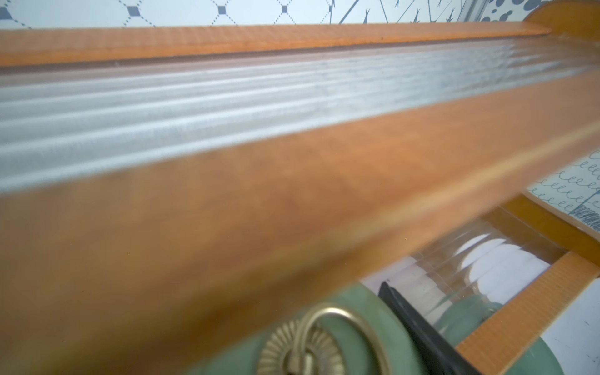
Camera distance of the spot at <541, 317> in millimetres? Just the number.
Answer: 141
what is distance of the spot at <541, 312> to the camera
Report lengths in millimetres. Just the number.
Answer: 143
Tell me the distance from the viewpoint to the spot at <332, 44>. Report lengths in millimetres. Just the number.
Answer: 92
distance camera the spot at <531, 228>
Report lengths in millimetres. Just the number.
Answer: 203
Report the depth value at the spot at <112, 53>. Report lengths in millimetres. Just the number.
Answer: 69
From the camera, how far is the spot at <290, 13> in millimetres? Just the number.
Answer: 247
